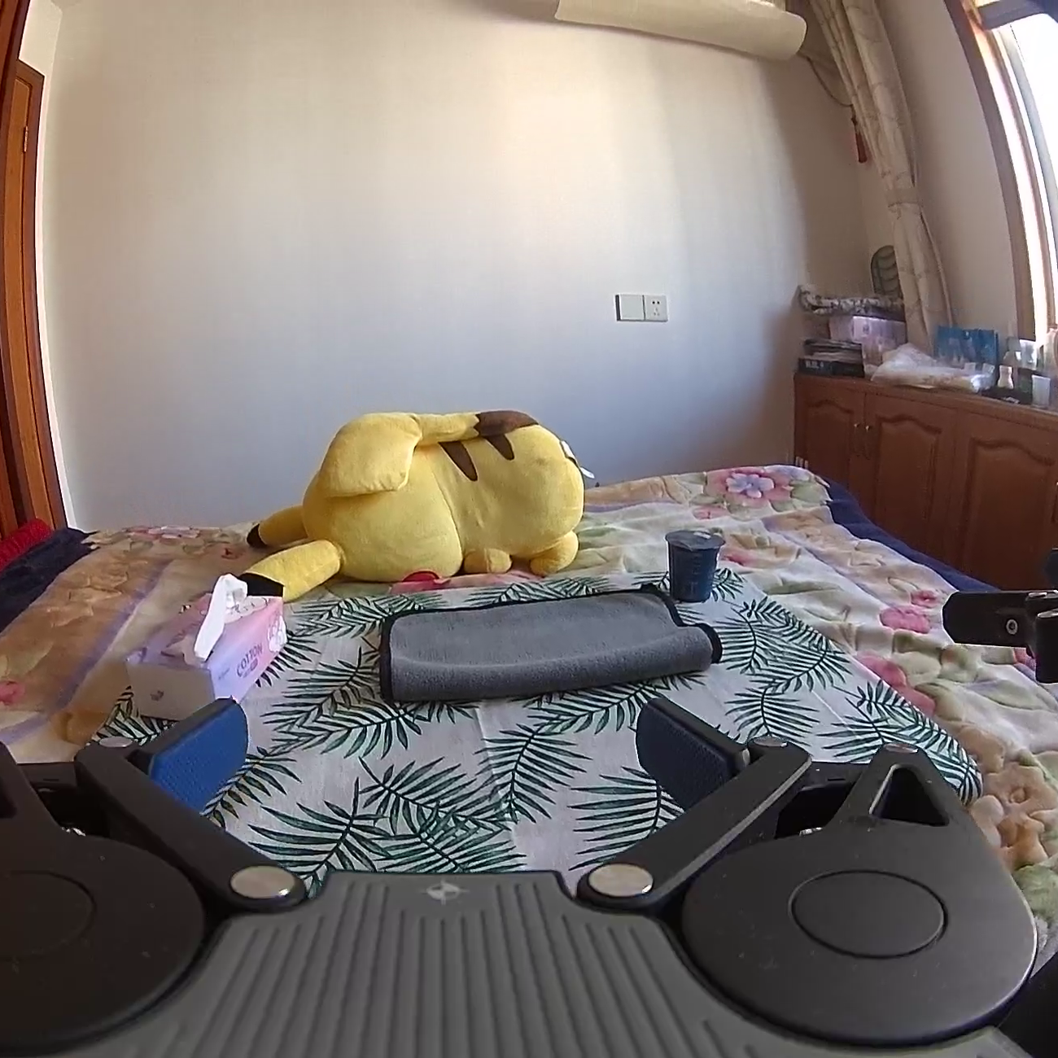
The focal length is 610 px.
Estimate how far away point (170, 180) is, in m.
1.474
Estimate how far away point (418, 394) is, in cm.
176.6
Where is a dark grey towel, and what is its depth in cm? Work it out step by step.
Position in the image: (618, 637)
Edges: (381, 663), (711, 629)
Size in the image = √((711 − 381)² + (663 − 629)²) = 332 px
Physical size ≈ 29.1 cm
Depth = focal length × physical size / size in the image = 610 × 29.1 / 332 = 53.5 cm
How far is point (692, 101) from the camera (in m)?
1.463
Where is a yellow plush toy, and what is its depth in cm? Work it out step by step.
Position in the image: (469, 490)
Edges: (405, 414), (421, 572)
Size in the image = √((421 − 405)² + (572 − 414)²) = 159 px
Physical size ≈ 21.5 cm
Depth = focal length × physical size / size in the image = 610 × 21.5 / 159 = 82.5 cm
